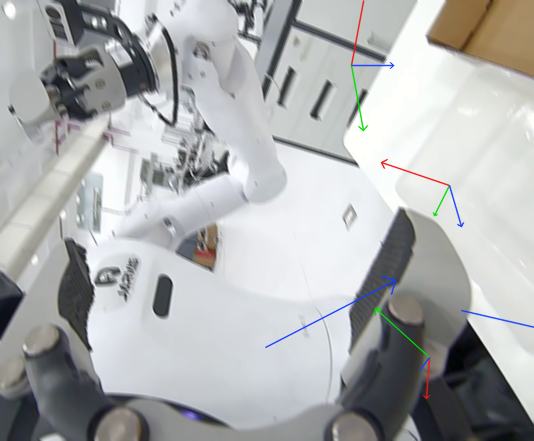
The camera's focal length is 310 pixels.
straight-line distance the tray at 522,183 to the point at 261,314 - 40.3cm.
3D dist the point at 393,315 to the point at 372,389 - 1.9cm.
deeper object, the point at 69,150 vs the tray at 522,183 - The point at 69,150.
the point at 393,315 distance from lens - 7.6cm.
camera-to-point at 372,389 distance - 6.4cm.
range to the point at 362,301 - 9.3cm.
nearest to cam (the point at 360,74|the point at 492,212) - The point at 492,212.
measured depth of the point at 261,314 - 48.5cm.
